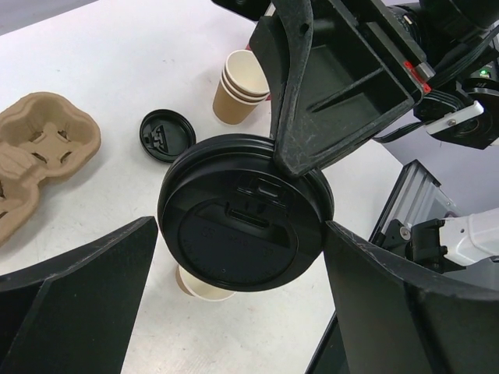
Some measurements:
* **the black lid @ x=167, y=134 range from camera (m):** 0.505
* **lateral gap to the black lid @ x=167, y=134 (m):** left by 0.133
